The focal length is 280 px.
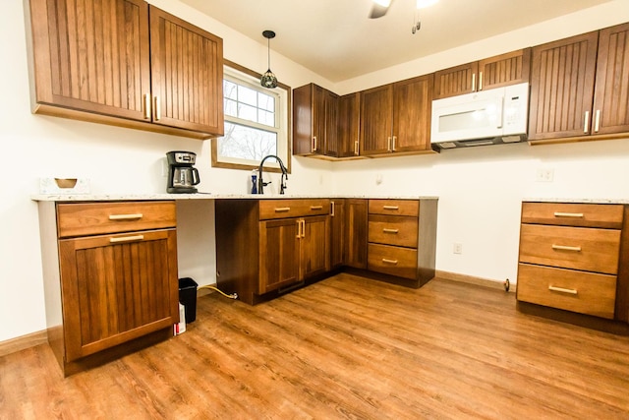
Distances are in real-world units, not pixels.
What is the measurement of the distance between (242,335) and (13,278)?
1.33m

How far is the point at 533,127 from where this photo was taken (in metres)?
2.23

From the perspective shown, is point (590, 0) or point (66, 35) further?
point (590, 0)

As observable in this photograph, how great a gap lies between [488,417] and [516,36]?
3.02 m

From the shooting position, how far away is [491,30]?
254cm

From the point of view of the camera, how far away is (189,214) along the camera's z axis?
2334mm

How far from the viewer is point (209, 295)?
2.44m

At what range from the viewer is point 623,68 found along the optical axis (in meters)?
1.91

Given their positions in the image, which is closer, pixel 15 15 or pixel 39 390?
pixel 39 390

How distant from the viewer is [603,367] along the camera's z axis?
4.76ft

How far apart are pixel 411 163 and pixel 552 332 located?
6.50 feet

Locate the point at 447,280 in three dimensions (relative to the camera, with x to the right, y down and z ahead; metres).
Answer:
(1.41, 0.75, 2.93)

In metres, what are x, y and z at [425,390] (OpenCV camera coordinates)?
(0.51, 0.83, 1.28)

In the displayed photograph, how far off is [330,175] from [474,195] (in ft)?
5.87

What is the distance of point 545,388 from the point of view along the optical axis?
1.29m

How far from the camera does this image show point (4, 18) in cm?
150

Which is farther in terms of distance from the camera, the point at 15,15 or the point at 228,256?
the point at 228,256

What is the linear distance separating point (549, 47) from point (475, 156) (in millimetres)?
985

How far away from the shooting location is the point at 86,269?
4.41ft

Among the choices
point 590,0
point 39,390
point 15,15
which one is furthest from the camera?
point 590,0

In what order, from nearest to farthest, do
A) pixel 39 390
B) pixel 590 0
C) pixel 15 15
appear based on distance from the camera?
pixel 39 390
pixel 15 15
pixel 590 0

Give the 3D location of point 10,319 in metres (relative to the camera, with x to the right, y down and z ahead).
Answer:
(-1.73, 0.62, 1.57)

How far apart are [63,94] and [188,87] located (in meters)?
0.70
